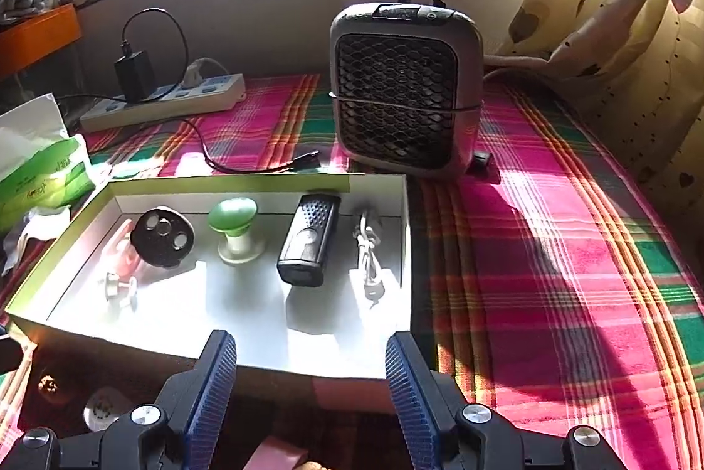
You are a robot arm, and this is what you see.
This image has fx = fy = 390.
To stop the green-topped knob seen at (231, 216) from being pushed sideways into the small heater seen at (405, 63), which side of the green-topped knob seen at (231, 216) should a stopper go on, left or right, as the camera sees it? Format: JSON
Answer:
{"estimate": "right"}
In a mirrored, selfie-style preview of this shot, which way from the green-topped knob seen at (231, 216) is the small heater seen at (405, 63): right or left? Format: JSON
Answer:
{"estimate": "left"}
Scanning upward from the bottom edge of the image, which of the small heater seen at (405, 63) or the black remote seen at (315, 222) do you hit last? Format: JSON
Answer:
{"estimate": "the small heater"}
